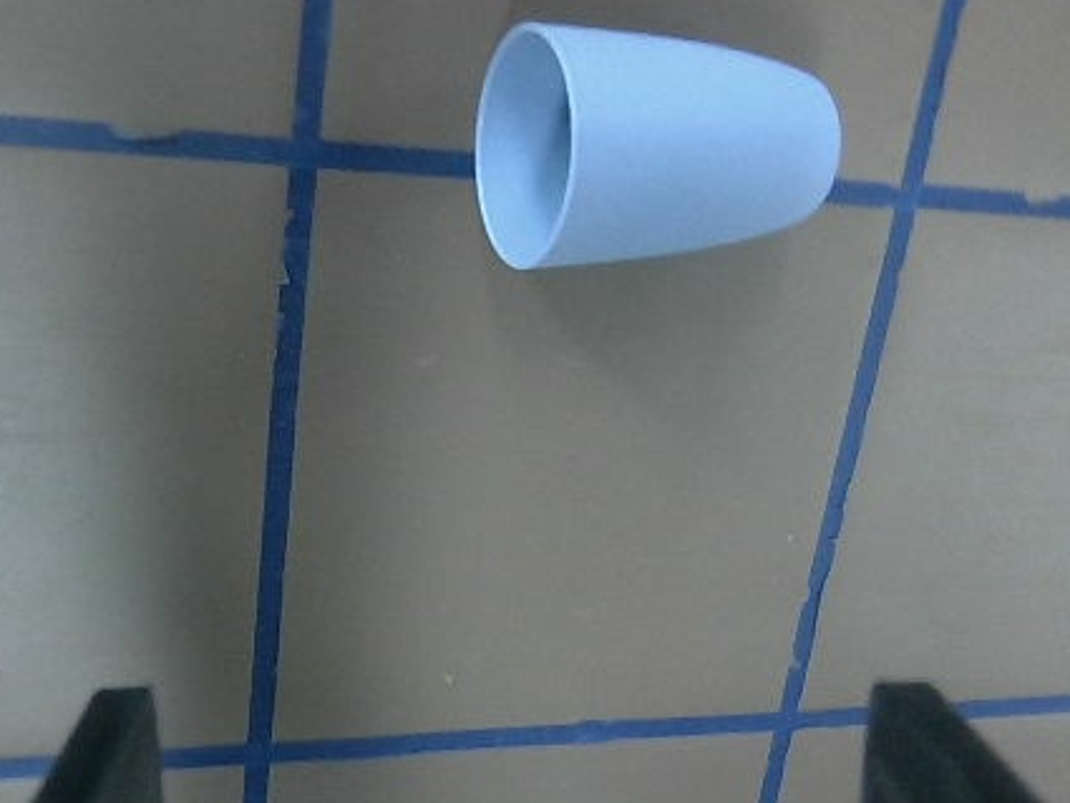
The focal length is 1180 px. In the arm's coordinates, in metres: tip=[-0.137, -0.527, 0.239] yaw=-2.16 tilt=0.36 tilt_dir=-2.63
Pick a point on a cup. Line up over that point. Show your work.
Cup: at (625, 142)
Spot straight below the gripper: (215, 269)
Gap right in the picture ≈ 0.115 m
Gap up in the picture ≈ 0.046 m
Picture right, in the arm's axes = (cos(yaw), sin(yaw)) = (cos(-2.16), sin(-2.16)) = (-0.556, -0.831)
Picture up, in the arm's axes = (-sin(yaw), cos(yaw)) = (0.831, -0.556)
Move = gap right × picture right + gap up × picture up = 0.115 × (-0.556, -0.831) + 0.046 × (0.831, -0.556) = (-0.026, -0.121) m
New position = tip + move = (-0.137, -0.527) + (-0.026, -0.121) = (-0.163, -0.648) m
Length of the move = √((-0.026)² + (-0.121)²) = 0.124 m
Already lined up (within 0.02 m)? 0.124 ≥ 0.02, so no
